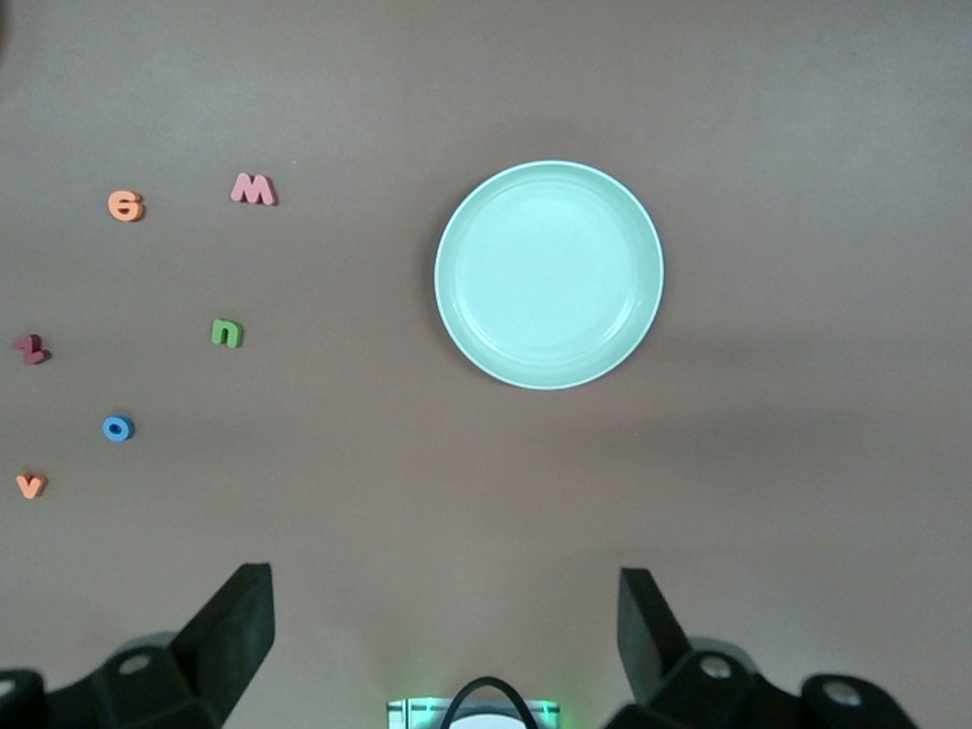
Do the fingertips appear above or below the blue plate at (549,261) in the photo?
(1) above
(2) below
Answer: 2
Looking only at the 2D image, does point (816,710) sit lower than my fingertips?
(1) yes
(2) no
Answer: 1
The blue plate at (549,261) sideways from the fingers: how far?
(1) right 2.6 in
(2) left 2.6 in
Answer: 1
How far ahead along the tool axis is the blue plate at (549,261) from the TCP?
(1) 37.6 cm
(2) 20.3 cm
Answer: 1
